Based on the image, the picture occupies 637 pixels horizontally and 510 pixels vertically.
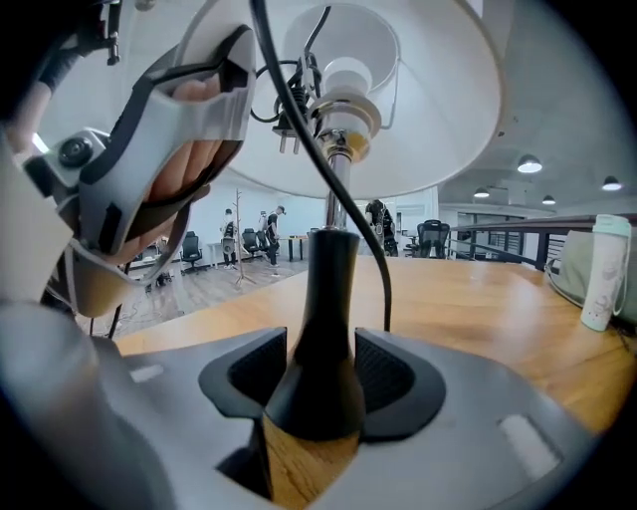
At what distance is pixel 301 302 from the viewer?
0.31 meters

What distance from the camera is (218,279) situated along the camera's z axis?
2.80m

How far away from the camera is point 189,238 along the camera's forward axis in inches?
128.51

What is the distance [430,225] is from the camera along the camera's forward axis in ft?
7.23

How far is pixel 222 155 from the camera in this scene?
90 mm

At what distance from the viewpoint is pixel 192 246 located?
3.32 metres
